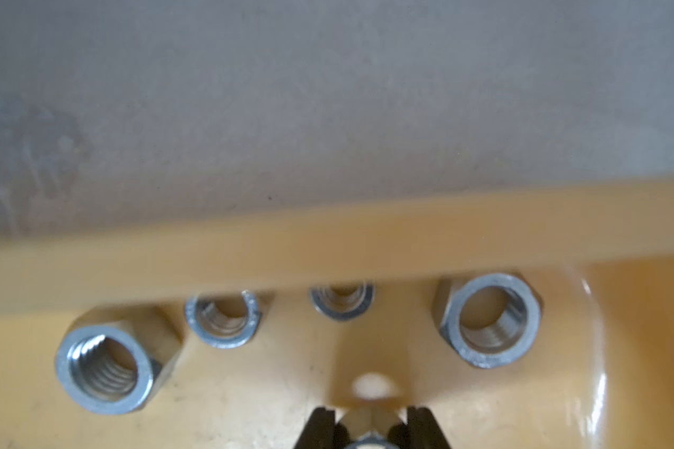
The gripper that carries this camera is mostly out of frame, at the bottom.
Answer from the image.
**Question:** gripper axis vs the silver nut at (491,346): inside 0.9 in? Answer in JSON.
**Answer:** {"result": false}

